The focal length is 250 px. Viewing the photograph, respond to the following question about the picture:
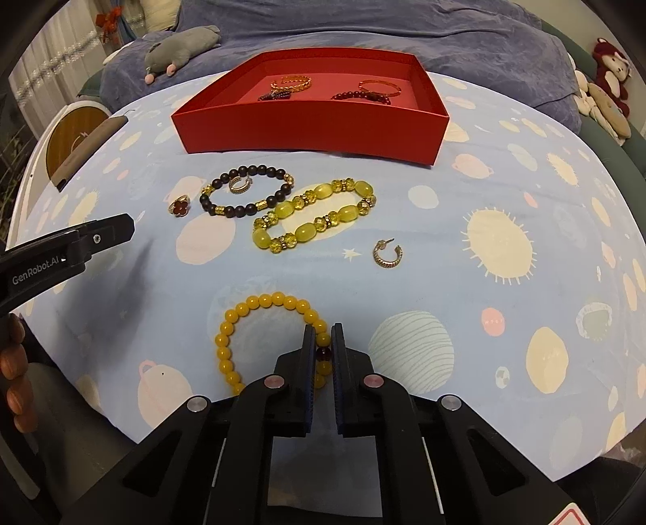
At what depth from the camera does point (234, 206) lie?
6.79 inches

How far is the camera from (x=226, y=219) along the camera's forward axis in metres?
0.17

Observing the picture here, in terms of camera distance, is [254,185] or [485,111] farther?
[485,111]

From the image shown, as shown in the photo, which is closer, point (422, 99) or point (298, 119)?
point (298, 119)

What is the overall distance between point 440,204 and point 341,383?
0.491 feet

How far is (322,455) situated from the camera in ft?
0.32

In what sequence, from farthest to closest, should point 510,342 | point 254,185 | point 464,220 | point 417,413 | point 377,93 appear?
1. point 377,93
2. point 254,185
3. point 464,220
4. point 510,342
5. point 417,413

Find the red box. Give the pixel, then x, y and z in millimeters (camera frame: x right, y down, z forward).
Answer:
(306, 129), at (-14, -113, 176)

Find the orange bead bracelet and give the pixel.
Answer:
[258,302]

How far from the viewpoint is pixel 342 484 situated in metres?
0.09

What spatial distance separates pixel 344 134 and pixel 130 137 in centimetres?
37.5

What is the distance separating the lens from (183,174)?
19.8cm

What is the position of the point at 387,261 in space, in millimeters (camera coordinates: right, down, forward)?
(38, -6, 146)

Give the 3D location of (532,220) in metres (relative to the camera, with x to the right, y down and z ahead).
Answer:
(0.181, -0.044, 0.159)

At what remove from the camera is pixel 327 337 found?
0.13 metres

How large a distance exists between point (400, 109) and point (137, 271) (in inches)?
8.93

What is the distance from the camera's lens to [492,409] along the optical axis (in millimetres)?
100

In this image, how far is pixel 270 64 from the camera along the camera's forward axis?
0.969ft

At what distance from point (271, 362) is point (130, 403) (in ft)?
0.34
